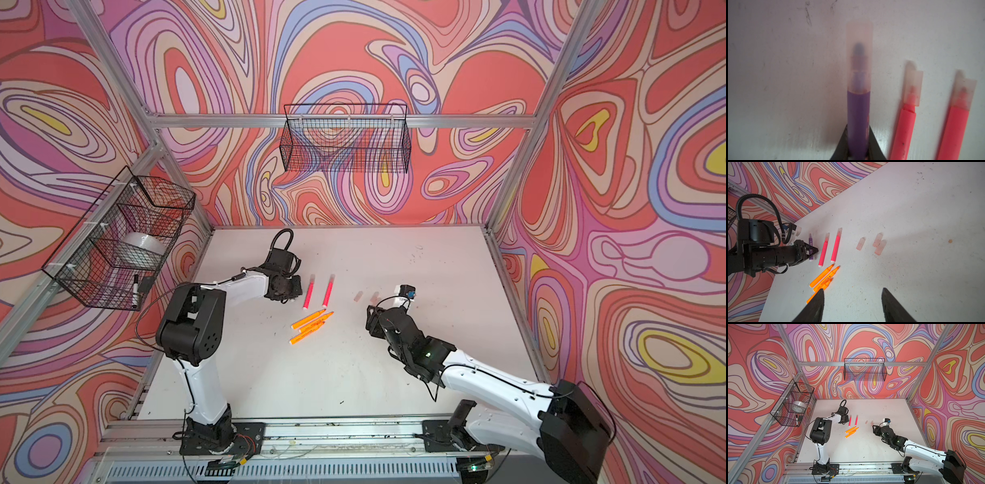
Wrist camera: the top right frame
Tell me the distance from the viewpoint to the pink pen at pixel 907,124. Answer in centimeters. Number only.
9.6
Pixel 796,31 vs pixel 948,82: is the first one farther from the camera? Write 1 for yes and 0 for no.
0
Tell me the distance between the camera and pixel 836,107. Answer in centimeters. Number only.
9.6
Give me the depth of pixel 836,13. Answer in centimeters. Number only.
9.4
What's the z-distance of pixel 914,47 from the camera (centimeters)? Number only.
10.5
